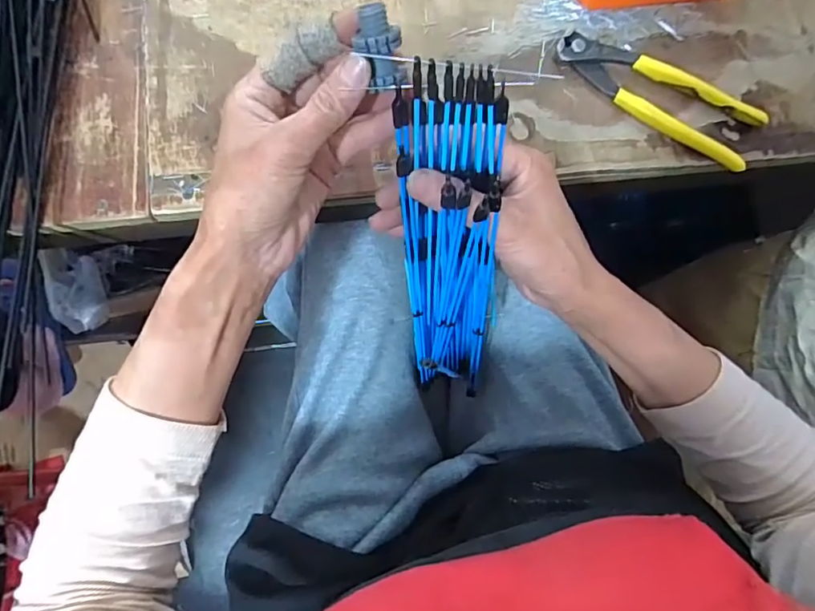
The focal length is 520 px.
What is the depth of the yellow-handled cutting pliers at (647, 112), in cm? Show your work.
Opposite edges: (574, 31), (758, 125)
Real size parallel to the image plane ≈ 15.8 cm
Size in pixels = √((758 − 574)² + (125 − 31)²) = 207 px
Depth = focal length × real size ÷ size in pixels = 520 × 15.8 ÷ 207 = 39.7 cm
